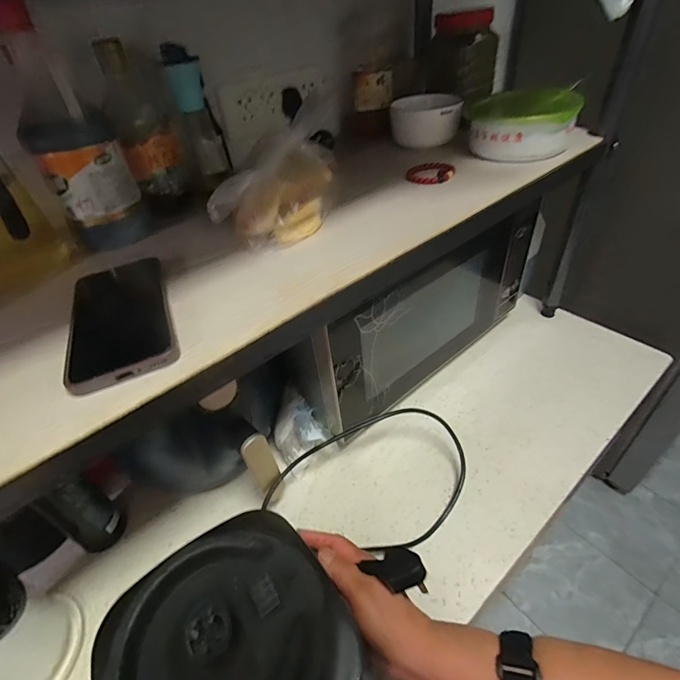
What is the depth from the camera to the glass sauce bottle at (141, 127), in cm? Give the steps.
Edges: (102, 37), (181, 211)
Real size across the line of sight ≈ 22.5 cm
Size in pixels = sqrt((181 - 102)^2 + (211 - 37)^2) = 191 px
Focal length ≈ 390 px
Distance from the camera = focal length * real size / size in pixels = 390 * 22.5 / 191 = 45.9 cm
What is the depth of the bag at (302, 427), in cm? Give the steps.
Edges: (285, 391), (328, 458)
Real size across the line of sight ≈ 12.2 cm
Size in pixels = sqrt((328 - 285)^2 + (458 - 391)^2) = 80 px
Distance from the camera = focal length * real size / size in pixels = 390 * 12.2 / 80 = 59.5 cm
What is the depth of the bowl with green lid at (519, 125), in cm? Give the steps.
Edges: (468, 115), (584, 105)
Real size across the line of sight ≈ 16.4 cm
Size in pixels = sqrt((584 - 468)^2 + (115 - 105)^2) = 116 px
Distance from the camera = focal length * real size / size in pixels = 390 * 16.4 / 116 = 55.1 cm
